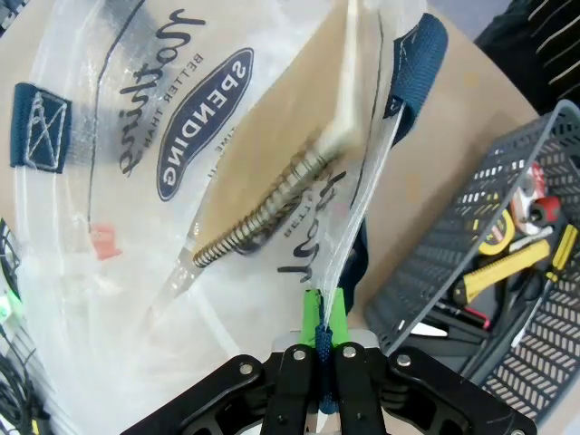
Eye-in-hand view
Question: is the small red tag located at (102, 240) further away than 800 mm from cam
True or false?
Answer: false

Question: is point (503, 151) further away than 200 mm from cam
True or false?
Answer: true

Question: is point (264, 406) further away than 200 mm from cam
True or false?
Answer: false

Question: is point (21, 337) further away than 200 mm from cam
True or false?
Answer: true

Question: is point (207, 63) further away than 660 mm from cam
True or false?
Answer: false

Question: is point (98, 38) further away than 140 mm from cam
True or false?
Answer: true

